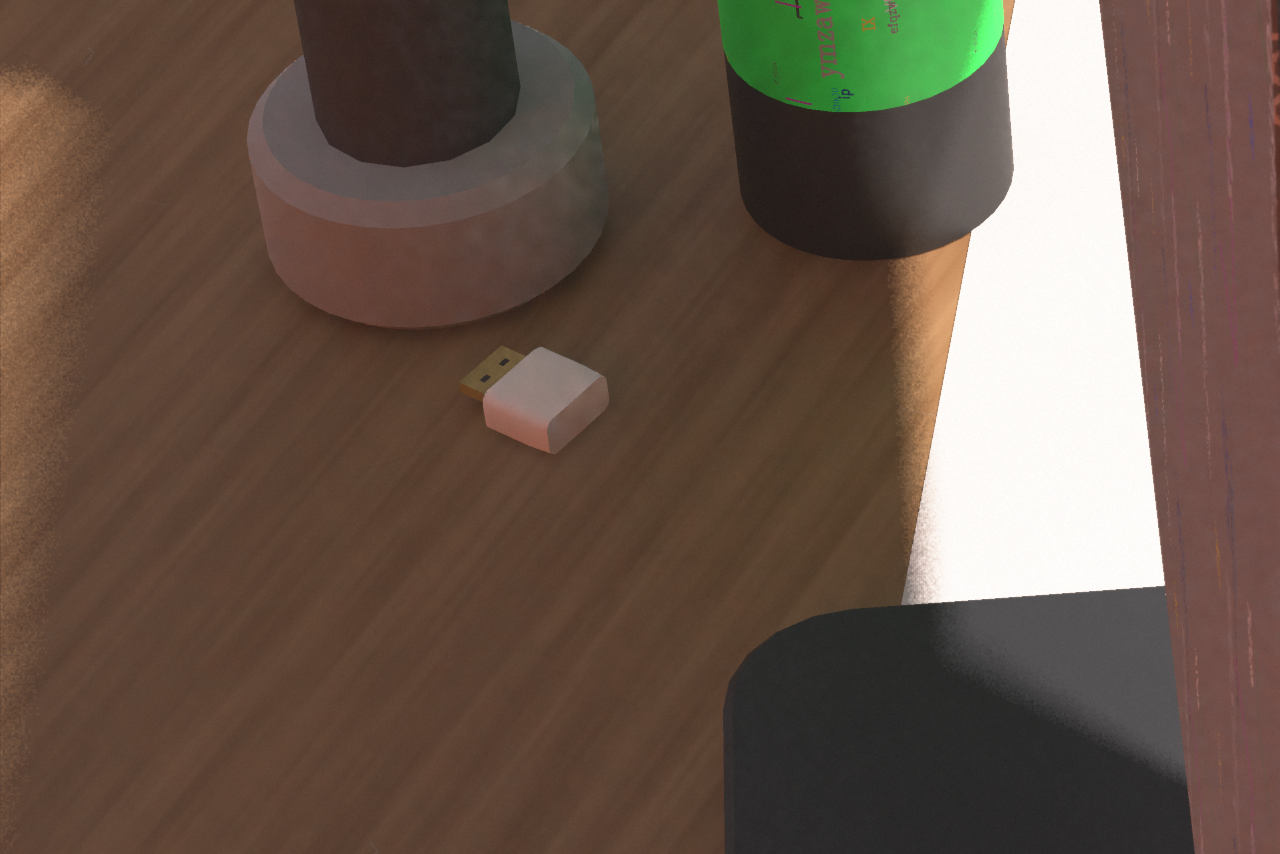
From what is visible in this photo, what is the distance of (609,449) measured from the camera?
1.023 meters

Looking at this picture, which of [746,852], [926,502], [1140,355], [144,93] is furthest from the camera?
[144,93]

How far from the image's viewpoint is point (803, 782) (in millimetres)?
929

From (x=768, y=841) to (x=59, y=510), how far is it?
0.623ft

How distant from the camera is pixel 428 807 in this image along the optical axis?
94.9 cm

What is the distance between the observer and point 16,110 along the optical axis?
1.135 metres

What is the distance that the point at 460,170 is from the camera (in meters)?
1.042

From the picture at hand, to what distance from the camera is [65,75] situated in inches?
44.99

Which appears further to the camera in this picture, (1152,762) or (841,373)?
(841,373)

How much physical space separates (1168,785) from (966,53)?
0.188 meters

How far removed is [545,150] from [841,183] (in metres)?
0.063

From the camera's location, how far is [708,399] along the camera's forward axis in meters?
1.032

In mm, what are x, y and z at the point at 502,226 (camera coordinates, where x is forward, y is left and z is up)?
(1041, 29, 42)

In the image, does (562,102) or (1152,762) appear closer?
(1152,762)

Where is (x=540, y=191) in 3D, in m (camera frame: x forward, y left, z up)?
(1.043, 0.021, 0.050)

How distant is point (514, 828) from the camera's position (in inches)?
37.11

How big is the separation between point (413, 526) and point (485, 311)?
0.206ft
